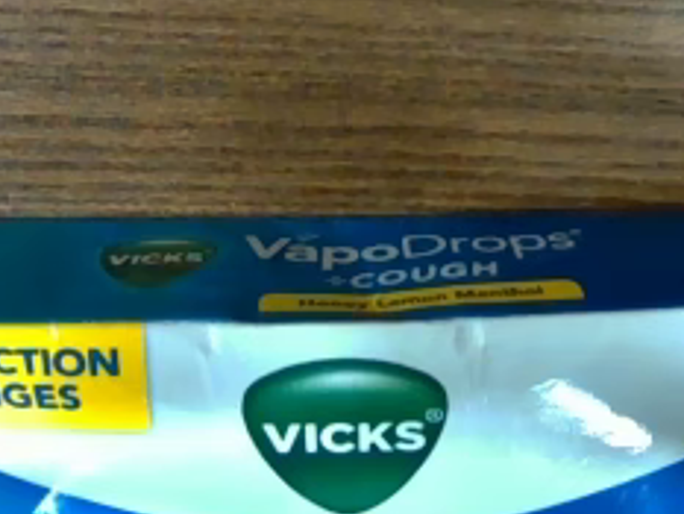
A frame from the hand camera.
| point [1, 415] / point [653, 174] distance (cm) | 7.6 |
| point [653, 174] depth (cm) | 11.3 |
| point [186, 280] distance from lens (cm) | 9.9 |
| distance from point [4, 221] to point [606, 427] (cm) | 7.0 |
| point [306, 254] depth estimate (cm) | 10.5 |
